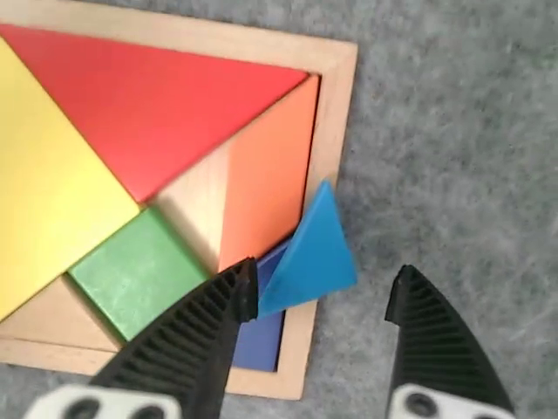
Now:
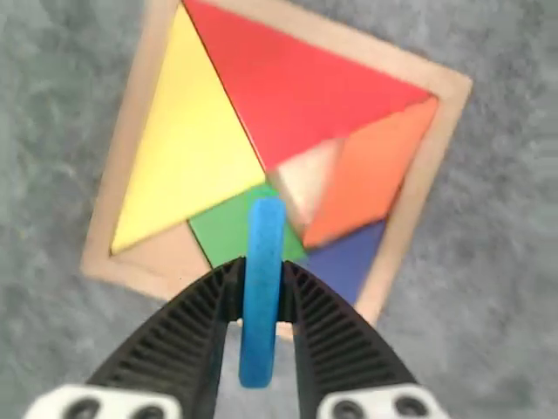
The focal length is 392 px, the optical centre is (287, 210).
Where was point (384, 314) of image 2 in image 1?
[316, 345]
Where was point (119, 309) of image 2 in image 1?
[15, 395]
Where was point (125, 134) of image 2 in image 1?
out of view
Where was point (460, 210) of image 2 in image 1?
[373, 207]
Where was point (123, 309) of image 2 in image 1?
[19, 394]
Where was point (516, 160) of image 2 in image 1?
[425, 134]
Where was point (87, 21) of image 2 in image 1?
out of view
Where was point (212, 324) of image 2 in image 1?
on the gripper
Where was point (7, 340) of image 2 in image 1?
out of view
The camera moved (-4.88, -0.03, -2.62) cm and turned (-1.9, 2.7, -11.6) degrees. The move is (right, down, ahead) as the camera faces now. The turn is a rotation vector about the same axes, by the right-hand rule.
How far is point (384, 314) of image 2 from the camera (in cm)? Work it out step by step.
Same point in image 1: (316, 345)
Lens distortion: small
Without the rotation = (316, 345) rotated by (1.9, -2.7, 11.6) degrees = (271, 332)
Disparity in x = 271 - 384 = -113 px
Pixels from centre = 271 - 287 = -16 px
Depth = (focal length · move right - pixels from centre · move ahead) / disparity = (392 · (-4.88) - (-16) · (-2.62)) / (-113) = (-1912.96 - 41.92) / (-113) = -1954.88 / (-113) = 17.3 cm
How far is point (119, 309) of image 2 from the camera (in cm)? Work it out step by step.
Same point in image 1: (15, 395)
Lens distortion: small
Without the rotation = (15, 395) rotated by (1.9, -2.7, 11.6) degrees = (-41, 325)
Disparity in x = -41 - 119 = -160 px
Pixels from centre = -41 - 287 = -328 px
Depth = (focal length · move right - pixels from centre · move ahead) / disparity = (392 · (-4.88) - (-328) · (-2.62)) / (-160) = (-1912.96 - 859.36) / (-160) = -2772.32 / (-160) = 17.3 cm
